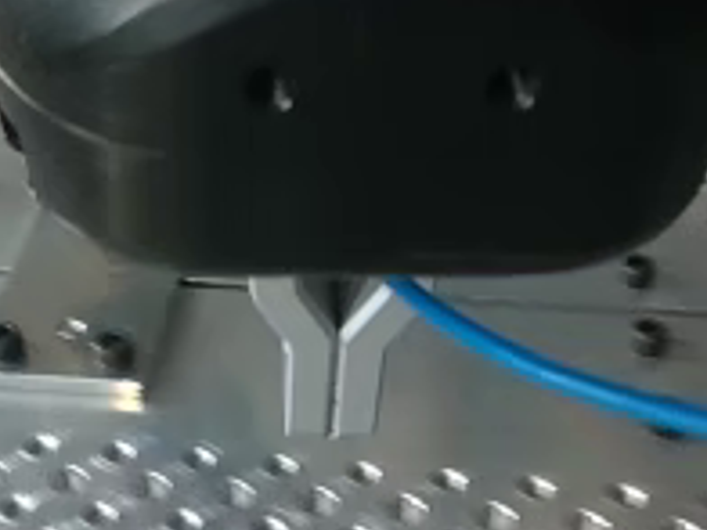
<question>What is the distance between the camera and pixel (19, 402)? Measure in m.</question>
<answer>Around 0.28 meters.</answer>
<question>What's the distance from my viewpoint to pixel (203, 423)? Measure in m.</question>
<answer>About 0.27 meters from the camera.</answer>
<question>What's the camera depth reading for pixel (391, 510)? Measure in m.</question>
<answer>It's roughly 0.25 meters from the lens.</answer>
<question>What distance separates pixel (665, 492) from the camera? Measure in m.</question>
<answer>Roughly 0.26 meters.</answer>
<question>Work out how far pixel (110, 365) is from the camera's viewpoint. Measure in m.</question>
<answer>0.28 meters.</answer>
<question>What distance separates pixel (19, 402) from pixel (391, 510)? Measure in m.</question>
<answer>My estimate is 0.10 meters.</answer>
